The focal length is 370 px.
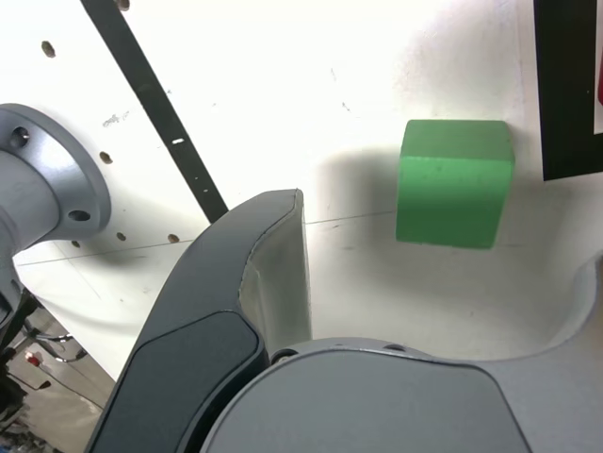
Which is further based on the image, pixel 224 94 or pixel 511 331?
pixel 511 331

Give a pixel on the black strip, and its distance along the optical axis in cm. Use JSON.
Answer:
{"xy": [154, 105], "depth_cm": 20.6}

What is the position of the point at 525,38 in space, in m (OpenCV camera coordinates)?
(0.085, -0.071, 0.137)

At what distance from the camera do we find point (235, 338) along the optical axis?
0.069 m

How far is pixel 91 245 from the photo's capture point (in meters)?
0.305

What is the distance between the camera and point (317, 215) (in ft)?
0.706

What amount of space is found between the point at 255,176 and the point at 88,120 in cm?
11.4

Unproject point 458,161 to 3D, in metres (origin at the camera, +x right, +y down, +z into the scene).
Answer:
(0.057, -0.023, 0.131)

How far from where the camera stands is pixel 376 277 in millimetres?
229

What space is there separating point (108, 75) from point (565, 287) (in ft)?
0.896

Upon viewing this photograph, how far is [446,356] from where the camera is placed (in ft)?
0.822

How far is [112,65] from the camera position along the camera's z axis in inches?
7.85

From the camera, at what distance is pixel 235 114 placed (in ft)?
0.635

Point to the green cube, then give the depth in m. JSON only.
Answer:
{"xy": [454, 184], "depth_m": 0.136}

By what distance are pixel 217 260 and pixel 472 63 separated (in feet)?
0.427

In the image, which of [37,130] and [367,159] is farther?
[37,130]

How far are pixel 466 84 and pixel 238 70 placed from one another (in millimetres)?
104

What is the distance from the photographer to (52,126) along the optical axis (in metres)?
0.233

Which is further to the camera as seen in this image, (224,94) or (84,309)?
(84,309)
